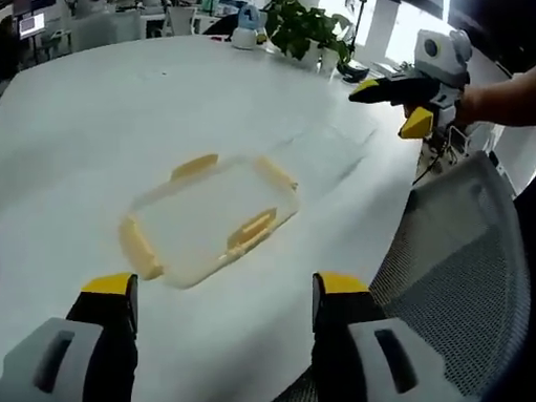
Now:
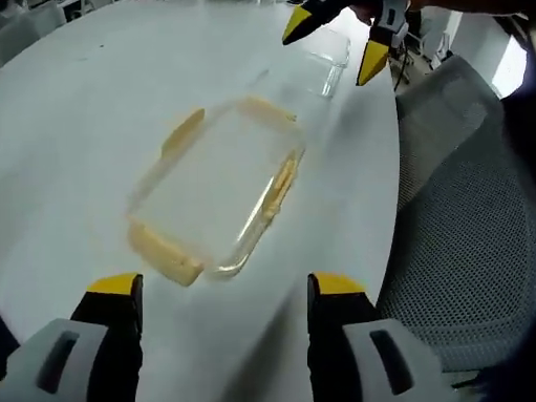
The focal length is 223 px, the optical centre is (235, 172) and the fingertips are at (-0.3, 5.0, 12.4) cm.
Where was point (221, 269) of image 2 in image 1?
[179, 278]
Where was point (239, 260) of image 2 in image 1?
[195, 278]
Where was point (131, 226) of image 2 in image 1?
[125, 219]
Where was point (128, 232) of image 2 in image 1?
[120, 224]
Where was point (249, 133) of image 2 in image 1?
[249, 186]
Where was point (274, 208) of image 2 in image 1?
[240, 249]
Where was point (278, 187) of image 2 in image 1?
[248, 233]
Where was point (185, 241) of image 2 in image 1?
[157, 246]
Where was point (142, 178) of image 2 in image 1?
[149, 190]
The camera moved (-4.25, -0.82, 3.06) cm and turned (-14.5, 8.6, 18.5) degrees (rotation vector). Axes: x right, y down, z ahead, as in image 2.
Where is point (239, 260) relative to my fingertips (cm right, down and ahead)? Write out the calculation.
Same point in image 1: (195, 278)
Lens distortion: significant, but it mostly cancels in the depth
Corrected for the turn = (195, 278) rotated by (14.5, -8.6, -18.5) degrees = (190, 229)
Disparity in x = 190 − 239 = -49 px
Pixels from centre = 190 − 235 = -45 px
Depth = (focal length × move right − pixels from centre × move ahead) / disparity = (223 × (-4.25) − (-45) × 3.06) / (-49) = (-947.75 − (-137.7)) / (-49) = -810.05 / (-49) = 16.5 cm
Right of the camera ≈ 0.4 cm
Down from the camera ≈ 6.9 cm
From the fingertips = (right, down, depth) − fingertips = (0.4, 6.9, 16.5) − (-0.3, 5.0, 12.4) = (0.7, 1.9, 4.1) cm
Between the fingers? no
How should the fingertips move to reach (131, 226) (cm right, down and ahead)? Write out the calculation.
Same point in image 1: (125, 219)
Lens distortion: significant, but it mostly cancels in the depth
Corrected for the turn = (125, 219) rotated by (14.5, -8.6, -18.5) degrees = (99, 203)
Disparity in x = 99 − 131 = -32 px
Pixels from centre = 99 − 235 = -136 px
Depth = (focal length × move right − pixels from centre × move ahead) / disparity = (223 × (-4.25) − (-136) × 3.06) / (-32) = (-947.75 − (-416.16)) / (-32) = -531.59 / (-32) = 16.6 cm
Right of the camera ≈ -8.5 cm
Down from the camera ≈ 4.4 cm
From the fingertips = (right, down, depth) − fingertips = (-8.5, 4.4, 16.6) − (-0.3, 5.0, 12.4) = (-8.2, -0.6, 4.2) cm
Between the fingers? no
